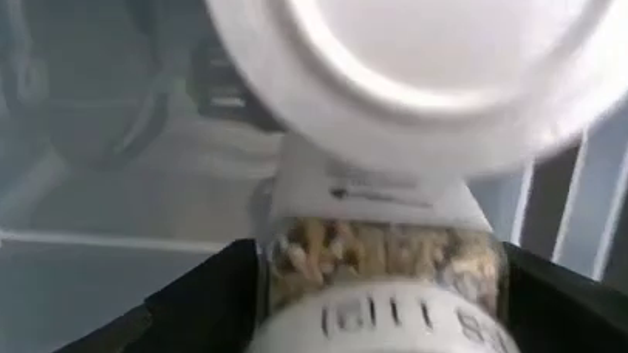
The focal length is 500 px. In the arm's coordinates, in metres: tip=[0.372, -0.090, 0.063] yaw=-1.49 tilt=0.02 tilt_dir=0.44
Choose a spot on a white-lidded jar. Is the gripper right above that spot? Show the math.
White-lidded jar: at (384, 259)
Going straight down, the gripper lands at: (361, 169)
Offset right in the picture ≈ -0.002 m
Offset up in the picture ≈ 0.015 m, ignoring height (the point only appears below the landing spot because of the viewpoint)
Picture right, in the arm's axes = (cos(yaw), sin(yaw)) = (cos(-1.49), sin(-1.49)) = (0.081, -0.997)
Picture up, in the arm's axes = (-sin(yaw), cos(yaw)) = (0.997, 0.081)
Move = offset right × picture right + offset up × picture up = -0.002 × (0.081, -0.997) + 0.015 × (0.997, 0.081) = (0.015, 0.003) m
New position = tip + move = (0.372, -0.090) + (0.015, 0.003) = (0.387, -0.087) m
Distance to move = √(0.015² + 0.003²) = 0.015 m
Lined up (within 0.02 m)? 0.015 < 0.02, so yes
